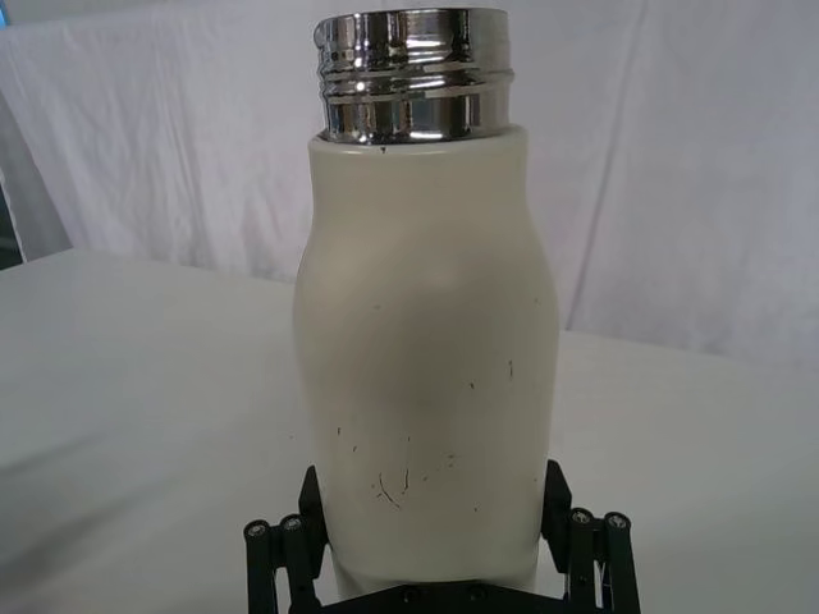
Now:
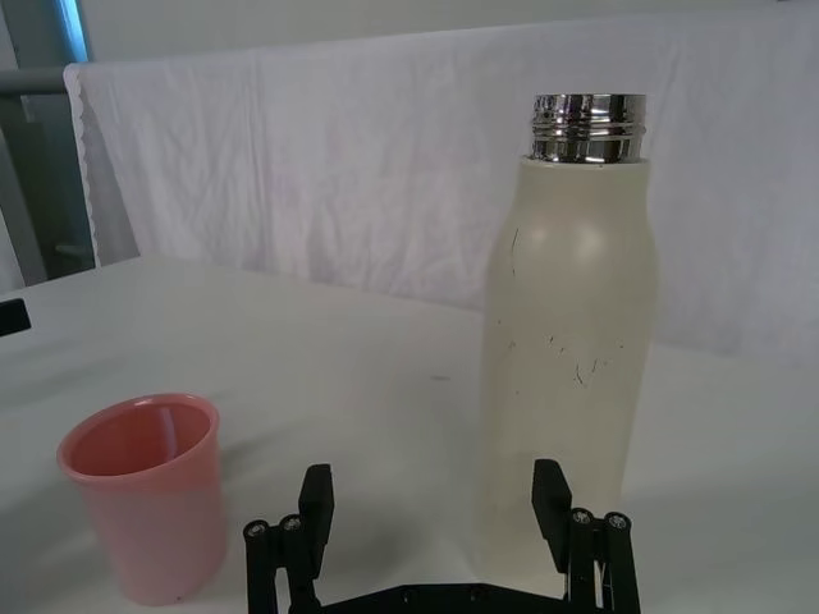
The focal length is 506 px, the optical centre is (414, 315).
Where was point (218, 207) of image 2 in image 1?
[144, 193]
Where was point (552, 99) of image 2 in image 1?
[338, 24]
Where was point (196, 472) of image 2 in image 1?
out of view
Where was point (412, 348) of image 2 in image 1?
hidden
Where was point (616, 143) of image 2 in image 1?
[458, 102]
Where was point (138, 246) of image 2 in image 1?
[70, 238]
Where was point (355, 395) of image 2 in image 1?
[257, 430]
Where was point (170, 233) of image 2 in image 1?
[100, 223]
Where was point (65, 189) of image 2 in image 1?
out of view
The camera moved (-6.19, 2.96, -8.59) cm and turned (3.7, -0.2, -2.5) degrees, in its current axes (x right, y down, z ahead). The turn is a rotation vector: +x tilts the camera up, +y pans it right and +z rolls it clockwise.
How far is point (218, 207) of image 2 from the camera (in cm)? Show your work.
Same point in image 1: (144, 193)
Lens distortion: small
Without the rotation = (144, 193) rotated by (-3.7, 0.2, 2.5) degrees = (155, 216)
Shift in x = 155 - 218 = -63 px
Pixels from centre = 155 - 414 = -259 px
Depth = (focal length × move right - pixels from centre × move ahead) / shift = (506 × (-6.19) - (-259) × (-8.59)) / (-63) = (-3132.14 - 2224.81) / (-63) = -5356.95 / (-63) = 85.0 cm
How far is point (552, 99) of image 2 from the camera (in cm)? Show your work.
Same point in image 1: (338, 24)
Lens distortion: small
Without the rotation = (338, 24) rotated by (-3.7, 0.2, 2.5) degrees = (354, 63)
Shift in x = 354 - 552 = -198 px
Pixels from centre = 354 - 414 = -60 px
Depth = (focal length × move right - pixels from centre × move ahead) / shift = (506 × (-6.19) - (-60) × (-8.59)) / (-198) = (-3132.14 - 515.4) / (-198) = -3647.54 / (-198) = 18.4 cm
